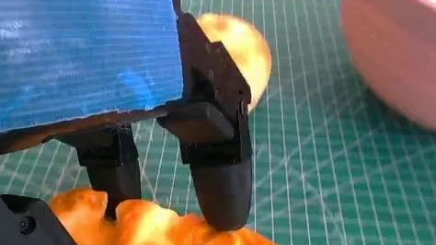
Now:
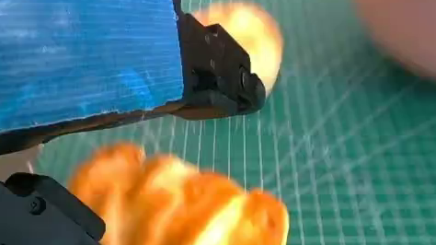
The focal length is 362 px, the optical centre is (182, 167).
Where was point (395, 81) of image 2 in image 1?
[375, 115]
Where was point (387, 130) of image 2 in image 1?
[364, 163]
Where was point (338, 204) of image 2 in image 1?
[310, 231]
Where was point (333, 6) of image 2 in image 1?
[322, 32]
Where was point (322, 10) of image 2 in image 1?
[311, 34]
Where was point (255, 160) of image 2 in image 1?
hidden
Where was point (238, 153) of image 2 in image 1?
hidden
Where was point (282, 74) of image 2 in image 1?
[267, 91]
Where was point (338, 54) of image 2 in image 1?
[323, 80]
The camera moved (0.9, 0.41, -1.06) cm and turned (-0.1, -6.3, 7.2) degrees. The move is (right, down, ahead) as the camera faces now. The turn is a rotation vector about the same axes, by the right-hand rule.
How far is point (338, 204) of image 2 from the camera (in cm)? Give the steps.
In image 1: (310, 231)
Lens distortion: small
Corrected for the turn = (310, 231) rotated by (0.1, 6.3, -7.2) degrees = (364, 213)
Disparity in x = 364 - 338 = 26 px
Pixels from centre = 364 - 182 = 182 px
Depth = (focal length × move right - pixels from centre × move ahead) / disparity = (362 × 0.9 - 182 × (-1.06)) / 26 = (325.8 - (-192.92)) / 26 = 518.72 / 26 = 20.0 cm
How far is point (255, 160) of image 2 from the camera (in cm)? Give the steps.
In image 1: hidden, so can't triangulate
Depth by eye ≈ 22.1 cm
